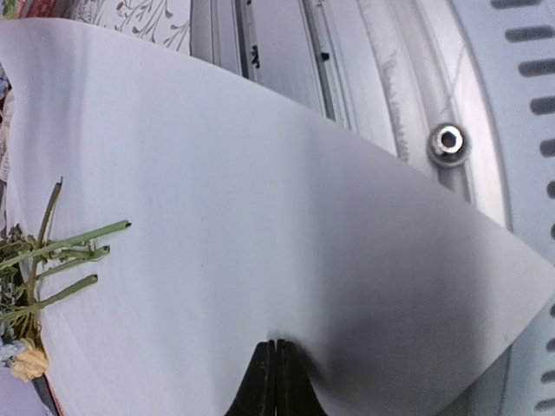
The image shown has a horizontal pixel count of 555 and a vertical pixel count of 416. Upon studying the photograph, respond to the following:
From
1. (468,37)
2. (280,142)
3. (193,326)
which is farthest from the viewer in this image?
(193,326)

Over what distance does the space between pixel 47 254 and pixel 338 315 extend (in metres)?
0.28

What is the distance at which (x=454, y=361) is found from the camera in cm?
6.7

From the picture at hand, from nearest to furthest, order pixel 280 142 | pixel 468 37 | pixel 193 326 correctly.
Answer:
pixel 468 37
pixel 280 142
pixel 193 326

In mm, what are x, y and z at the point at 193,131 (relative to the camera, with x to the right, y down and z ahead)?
(-33, -30, 116)

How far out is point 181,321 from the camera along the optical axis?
0.407 feet

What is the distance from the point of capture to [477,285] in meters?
0.07

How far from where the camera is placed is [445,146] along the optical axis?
0.07 metres

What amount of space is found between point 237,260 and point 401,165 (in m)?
0.07

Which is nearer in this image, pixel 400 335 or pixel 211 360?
pixel 400 335

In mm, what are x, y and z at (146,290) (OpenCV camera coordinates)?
(-66, 45, 138)

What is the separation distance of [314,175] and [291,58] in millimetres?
42

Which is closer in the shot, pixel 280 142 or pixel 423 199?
pixel 423 199

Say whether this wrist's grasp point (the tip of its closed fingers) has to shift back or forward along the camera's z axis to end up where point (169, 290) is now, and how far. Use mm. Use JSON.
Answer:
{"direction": "forward", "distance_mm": 34}

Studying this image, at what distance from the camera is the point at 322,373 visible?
0.09m

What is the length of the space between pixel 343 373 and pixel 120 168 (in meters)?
0.15

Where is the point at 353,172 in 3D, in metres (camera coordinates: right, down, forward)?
(0.023, -0.009, 0.084)

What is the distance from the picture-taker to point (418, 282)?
74 mm

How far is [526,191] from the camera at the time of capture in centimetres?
5.8

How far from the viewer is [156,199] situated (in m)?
0.13

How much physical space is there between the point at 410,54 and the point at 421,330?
8.0cm

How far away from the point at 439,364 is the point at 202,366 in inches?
3.91

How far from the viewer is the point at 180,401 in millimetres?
131

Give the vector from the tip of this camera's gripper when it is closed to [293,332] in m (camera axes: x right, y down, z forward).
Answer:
(0.006, -0.008, 0.000)

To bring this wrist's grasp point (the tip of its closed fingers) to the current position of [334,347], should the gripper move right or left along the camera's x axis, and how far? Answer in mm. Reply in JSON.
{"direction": "right", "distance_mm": 19}

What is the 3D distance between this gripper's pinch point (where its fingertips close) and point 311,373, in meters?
0.01
